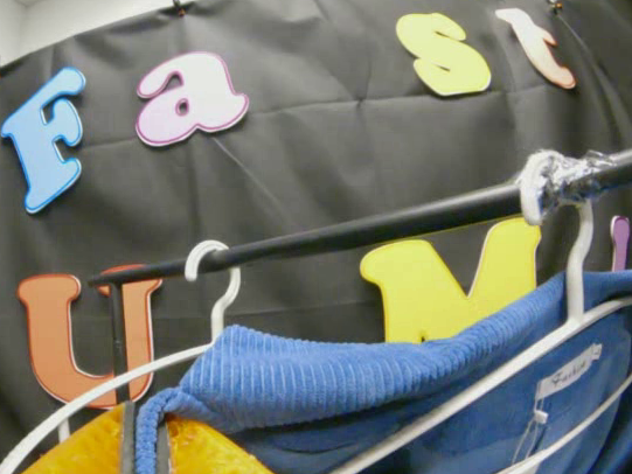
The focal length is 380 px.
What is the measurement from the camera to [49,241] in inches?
20.79

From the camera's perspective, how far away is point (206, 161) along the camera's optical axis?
57.3 centimetres

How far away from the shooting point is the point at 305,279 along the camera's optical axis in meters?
0.554

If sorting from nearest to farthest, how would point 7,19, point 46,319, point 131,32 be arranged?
point 46,319 < point 131,32 < point 7,19

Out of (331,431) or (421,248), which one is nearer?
(331,431)

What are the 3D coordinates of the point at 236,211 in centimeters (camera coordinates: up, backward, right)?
(4.4, -56.6, -12.2)

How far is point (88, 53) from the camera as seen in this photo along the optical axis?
60.4cm

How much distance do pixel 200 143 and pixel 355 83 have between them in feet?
1.007

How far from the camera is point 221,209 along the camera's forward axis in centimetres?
56.4

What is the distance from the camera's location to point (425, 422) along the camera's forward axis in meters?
0.146

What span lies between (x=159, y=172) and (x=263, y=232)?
0.209 meters

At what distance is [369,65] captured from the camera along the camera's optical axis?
63.3 cm

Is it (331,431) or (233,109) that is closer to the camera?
(331,431)

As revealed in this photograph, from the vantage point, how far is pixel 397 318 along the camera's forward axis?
54.6 centimetres

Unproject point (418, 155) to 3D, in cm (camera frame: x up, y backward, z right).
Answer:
(14.5, -59.9, 18.1)

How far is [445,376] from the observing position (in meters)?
0.140

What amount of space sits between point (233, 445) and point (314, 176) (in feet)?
1.698

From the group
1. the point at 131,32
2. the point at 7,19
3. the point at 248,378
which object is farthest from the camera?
the point at 7,19

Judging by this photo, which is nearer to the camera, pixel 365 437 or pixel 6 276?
pixel 365 437

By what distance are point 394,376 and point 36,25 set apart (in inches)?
74.88

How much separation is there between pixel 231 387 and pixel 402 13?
0.843 m

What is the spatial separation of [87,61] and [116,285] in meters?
0.610

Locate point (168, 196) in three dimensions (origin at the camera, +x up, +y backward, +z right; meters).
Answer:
(0.075, -0.562, -0.233)
